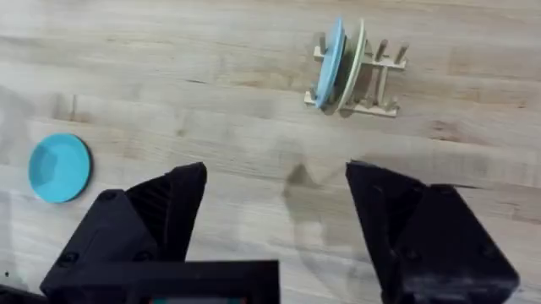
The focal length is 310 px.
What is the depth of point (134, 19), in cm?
52.0
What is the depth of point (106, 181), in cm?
50.1
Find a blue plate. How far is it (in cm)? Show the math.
Location: (59, 170)
Endpoints: (60, 133), (60, 202)
Apparent size = 202 − 133 = 69 px
Physical size ≈ 11.5 cm
Depth = focal length × physical size ÷ apparent size = 310 × 11.5 ÷ 69 = 51.7 cm
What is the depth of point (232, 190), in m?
0.463
